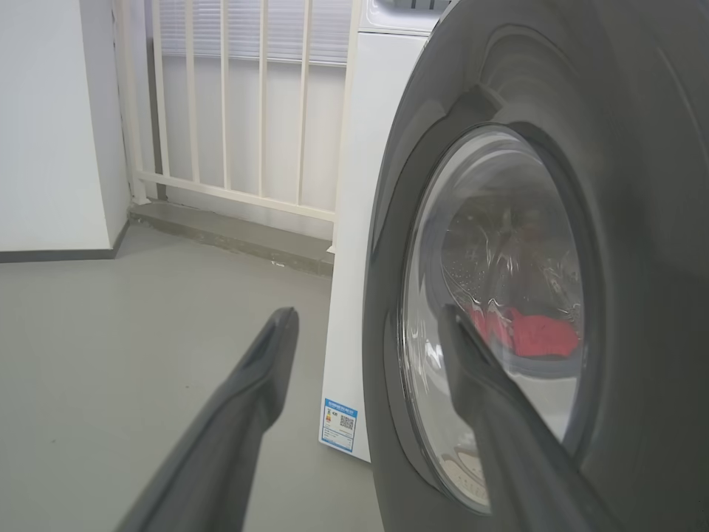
| the blue sticker at (340, 424) distance from viewpoint (m) | 0.683 |
| depth reading for the white railing at (226, 111) (m) | 1.678 |
| viewer distance to the spot at pixel (99, 322) (m) | 1.129 |
| distant one of the spot at pixel (34, 309), the spot at pixel (295, 406) | spot at pixel (34, 309) |
| foreground pick, the spot at pixel (286, 24) vs the spot at pixel (379, 56) | spot at pixel (379, 56) |
